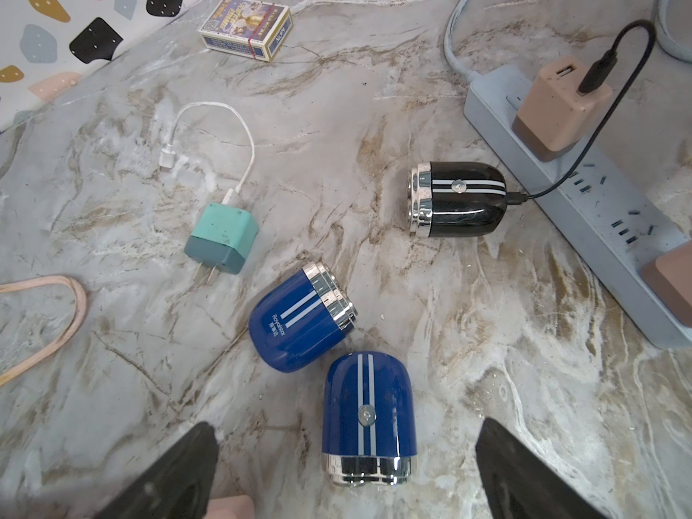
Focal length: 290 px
Must the jaws be moved left so they line up with the grey strip at (601, 215)? Reply YES or NO.
=> NO
Determine the axial distance between the fingertips and the blue shaver at (368, 395).
=> 2.4 in
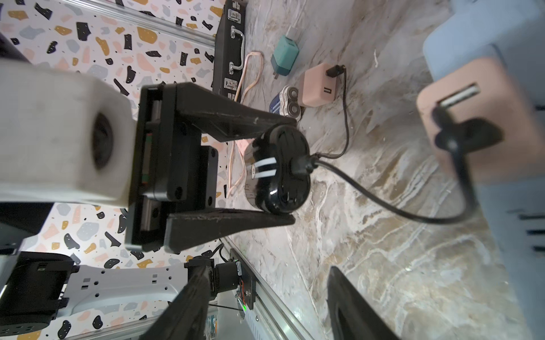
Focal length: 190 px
Must the jaws be moved left so they line up with the blue shaver? Reply YES or NO.
=> NO
Determine the axial distance between the fingertips and the teal charger.
=> 11.7 in
